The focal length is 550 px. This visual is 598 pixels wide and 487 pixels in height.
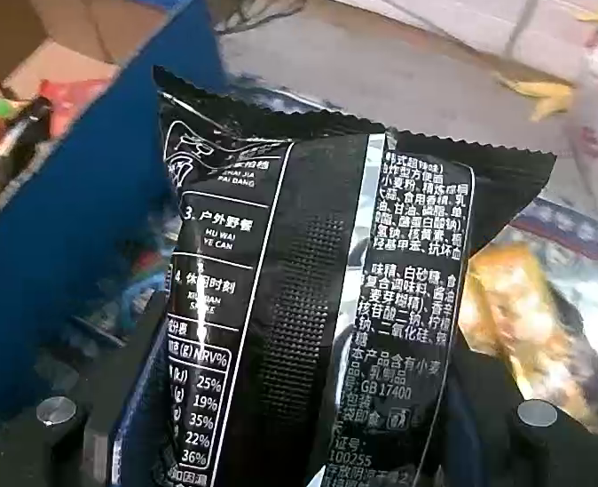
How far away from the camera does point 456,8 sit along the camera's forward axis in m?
0.848

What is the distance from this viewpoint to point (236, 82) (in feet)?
1.282

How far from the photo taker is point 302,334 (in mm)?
94

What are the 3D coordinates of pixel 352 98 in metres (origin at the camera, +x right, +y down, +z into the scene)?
(0.091, -0.244, 0.902)

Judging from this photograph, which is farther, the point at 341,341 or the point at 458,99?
the point at 458,99

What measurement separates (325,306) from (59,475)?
0.170 ft

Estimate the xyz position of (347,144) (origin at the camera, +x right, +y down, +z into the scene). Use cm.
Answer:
(0.9, -1.9, 10.2)

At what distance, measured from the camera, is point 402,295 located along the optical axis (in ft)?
0.311

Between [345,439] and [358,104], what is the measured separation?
850 mm

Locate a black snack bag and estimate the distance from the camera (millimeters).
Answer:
(312, 334), 94 millimeters

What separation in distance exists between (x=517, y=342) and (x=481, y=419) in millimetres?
223

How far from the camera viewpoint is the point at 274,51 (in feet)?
3.157

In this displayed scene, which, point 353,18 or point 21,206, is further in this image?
point 353,18

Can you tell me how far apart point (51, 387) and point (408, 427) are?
25.4 centimetres

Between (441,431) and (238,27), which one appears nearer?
(441,431)

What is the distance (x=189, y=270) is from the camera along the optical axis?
0.318 ft

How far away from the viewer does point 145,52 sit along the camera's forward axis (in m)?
0.267

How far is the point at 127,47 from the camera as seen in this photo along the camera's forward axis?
1.250ft
